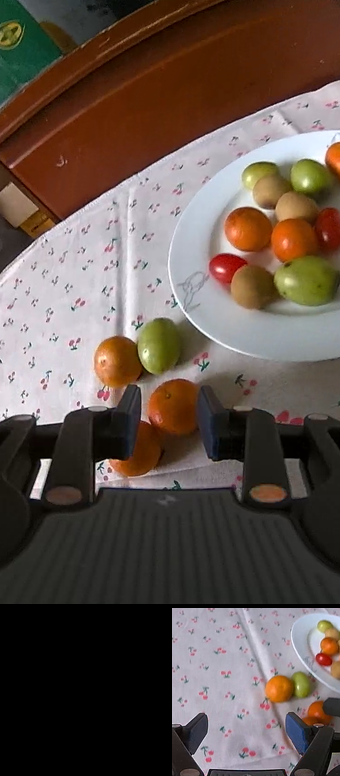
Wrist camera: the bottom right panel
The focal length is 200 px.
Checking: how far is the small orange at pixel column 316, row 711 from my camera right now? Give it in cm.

The small orange at pixel column 316, row 711 sits about 21 cm away.

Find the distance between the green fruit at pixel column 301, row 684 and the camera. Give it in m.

It's 0.24 m away.

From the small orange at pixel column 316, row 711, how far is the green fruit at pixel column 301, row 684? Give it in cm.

I'd say 4 cm.

